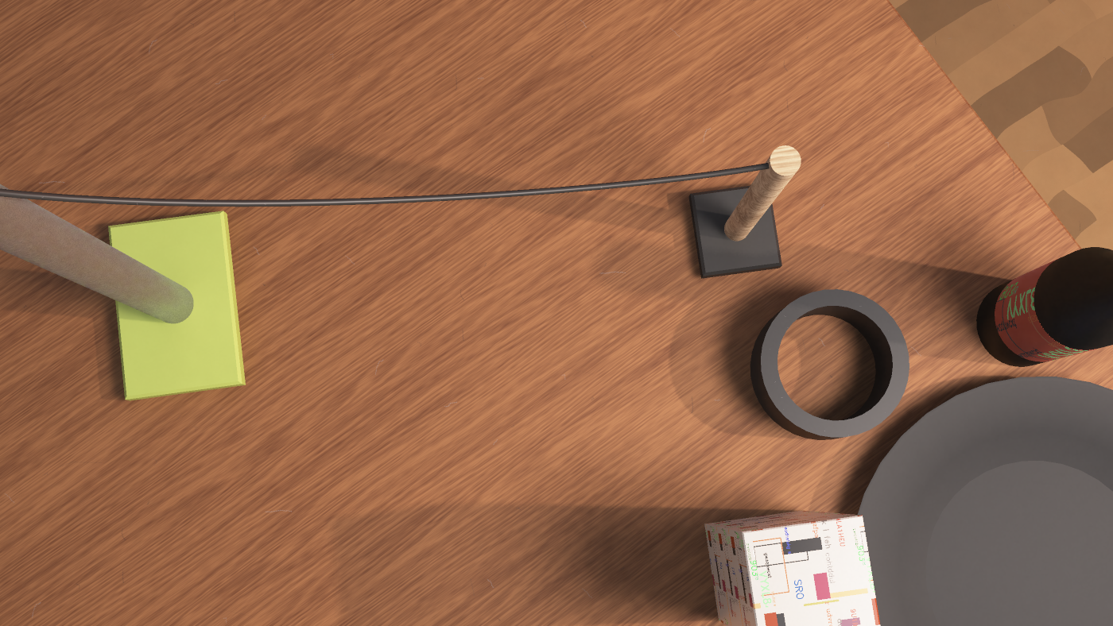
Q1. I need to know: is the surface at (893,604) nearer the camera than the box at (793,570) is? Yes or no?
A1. No.

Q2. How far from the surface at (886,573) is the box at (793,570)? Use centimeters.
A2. Around 19.3 centimetres.

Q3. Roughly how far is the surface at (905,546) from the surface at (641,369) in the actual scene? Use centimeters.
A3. Around 21.4 centimetres.

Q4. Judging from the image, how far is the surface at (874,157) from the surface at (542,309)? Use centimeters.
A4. Around 25.8 centimetres.

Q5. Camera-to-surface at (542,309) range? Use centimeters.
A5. Around 96.2 centimetres.

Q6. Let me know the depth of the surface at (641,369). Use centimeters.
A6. Around 95.7 centimetres.

